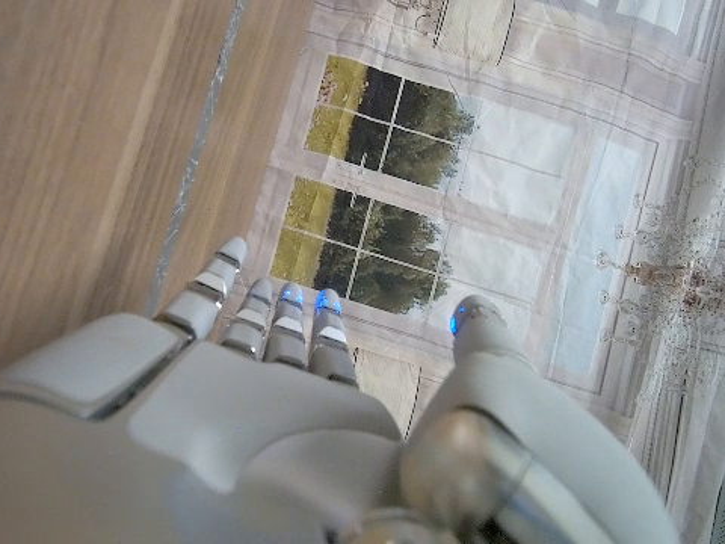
I'd like to know which is nearer the camera: the point at column 95, row 30 or the point at column 305, row 141.
1) the point at column 305, row 141 2) the point at column 95, row 30
2)
Calculate the distance from the point at column 621, row 419 to the point at column 203, row 180.
1) 69.4 centimeters 2) 46.4 centimeters 3) 103.8 centimeters
1)
I want to know how far the point at column 327, row 56 is from the camera.
1) 54.4 centimeters 2) 31.2 centimeters
1)
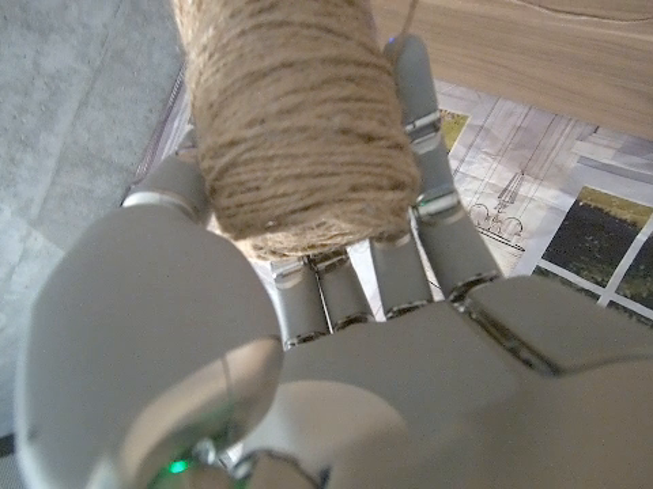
I'd like to know which is nearer the camera: the point at column 85, row 156 or the point at column 569, row 245.
1) the point at column 85, row 156 2) the point at column 569, row 245
2)
Calculate the distance from the point at column 40, row 139 to the point at column 121, row 76.
1) 214.2 centimeters 2) 107.3 centimeters 3) 26.9 centimeters 4) 53.7 centimeters
3)
I want to know how far the point at column 40, row 139 is from the camera.
1) 38.2 centimeters 2) 72.4 centimeters
2)
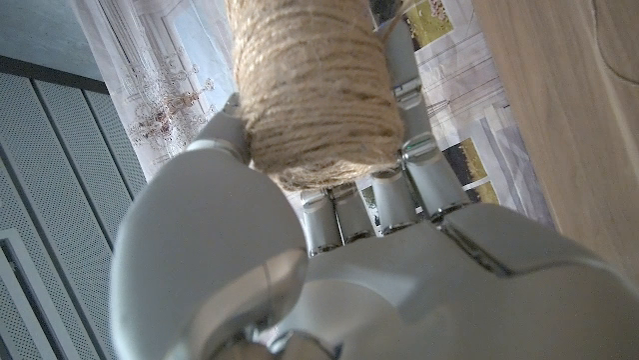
I'd like to know which is nearer the camera: the point at column 353, row 73 or the point at column 533, row 146.
1) the point at column 533, row 146 2) the point at column 353, row 73
2)
Calculate the distance from the point at column 425, row 47 to the point at column 283, row 15.
1) 27.8 centimeters 2) 142.0 centimeters 3) 47.8 centimeters 4) 82.4 centimeters
3)
I want to know how far the point at column 425, row 47 is from the camera.
1) 187.4 centimeters 2) 385.3 centimeters 3) 44.3 centimeters 4) 91.1 centimeters
3)
